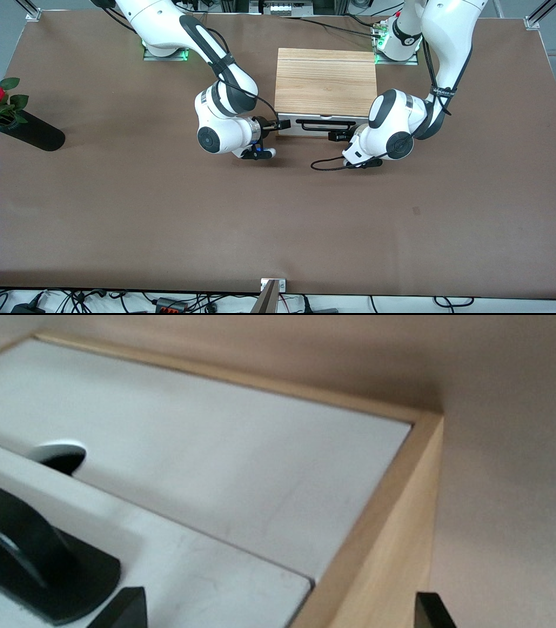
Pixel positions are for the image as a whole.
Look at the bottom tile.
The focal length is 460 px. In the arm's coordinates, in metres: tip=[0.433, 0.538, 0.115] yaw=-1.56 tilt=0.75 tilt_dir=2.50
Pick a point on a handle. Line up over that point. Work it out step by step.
Handle: pixel (18, 551)
Spot straight below the gripper: (398, 422)
Error right in the image ≈ -0.076 m
Error up in the image ≈ 0.028 m (measured parallel to the ground, though from here the point appears below the landing spot)
Image right, in the arm's axes = (cos(yaw), sin(yaw)) = (cos(-1.56), sin(-1.56)) = (0.011, -1.000)
Image up, in the arm's axes = (-sin(yaw), cos(yaw)) = (1.000, 0.011)
Move = error right * image right + error up * image up = -0.076 * (0.011, -1.000) + 0.028 * (1.000, 0.011) = (0.027, 0.076) m
Goal = tip + move = (0.433, 0.538) + (0.027, 0.076) = (0.460, 0.614) m
Length of the move = sqrt(0.027^2 + 0.076^2) = 0.081 m
Lined up before the move (within 0.02 m)? 0.081 >= 0.02, so no
